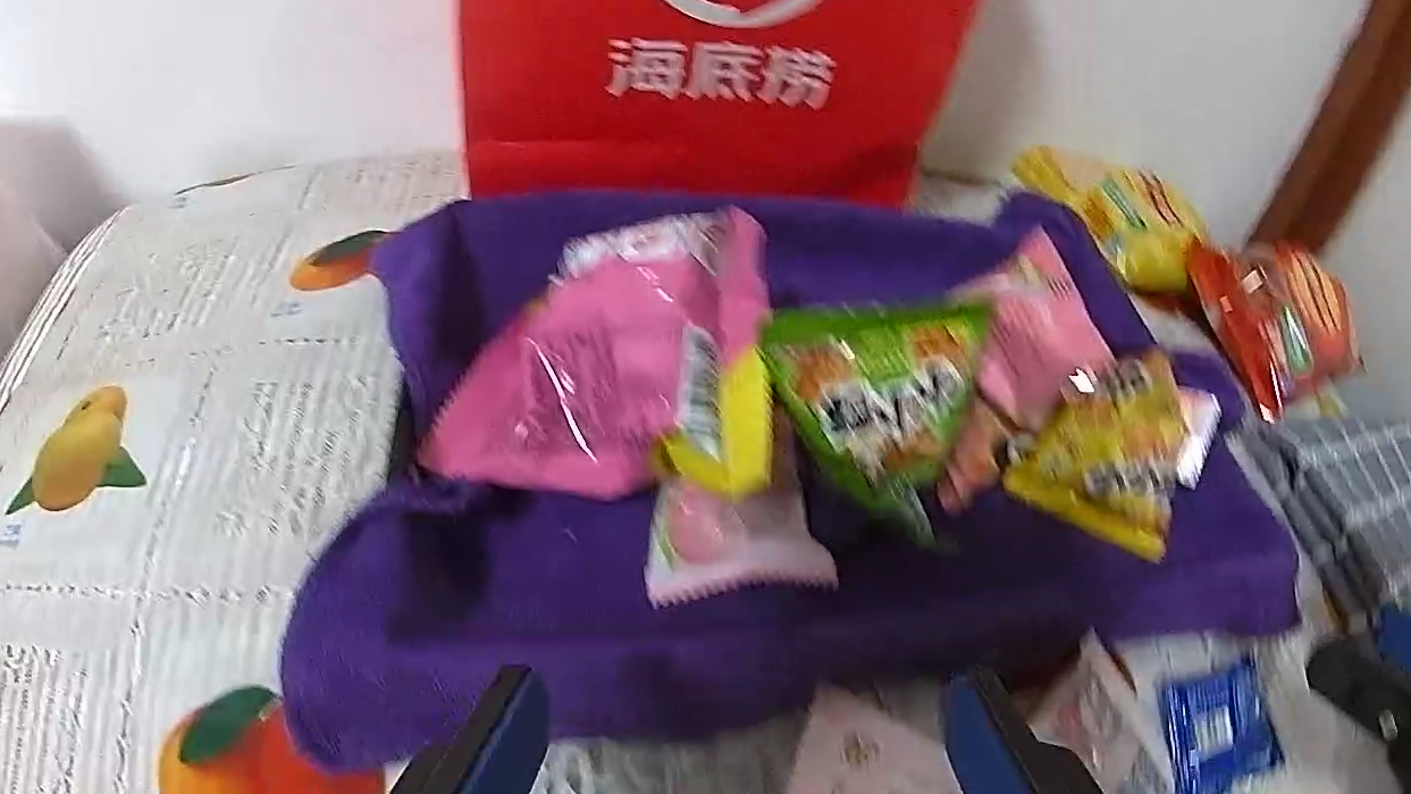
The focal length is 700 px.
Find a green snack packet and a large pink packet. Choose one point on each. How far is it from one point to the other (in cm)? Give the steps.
Green snack packet: at (874, 387), depth ≈ 19.4 cm
Large pink packet: at (616, 361), depth ≈ 19.4 cm
Offset across the image ≈ 7.4 cm
Depth offset = 19.4 − 19.4 = 0.0 cm
Distance = √(offset across the image² + depth offset²) = √(7.4² + 0.0²) = 7.4 cm
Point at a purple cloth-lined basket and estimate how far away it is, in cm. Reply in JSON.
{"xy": [446, 582], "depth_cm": 18.3}
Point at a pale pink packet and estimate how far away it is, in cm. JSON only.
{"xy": [1044, 335], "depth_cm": 21.2}
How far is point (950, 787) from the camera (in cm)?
17.7
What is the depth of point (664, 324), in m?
0.191
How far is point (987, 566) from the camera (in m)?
0.237
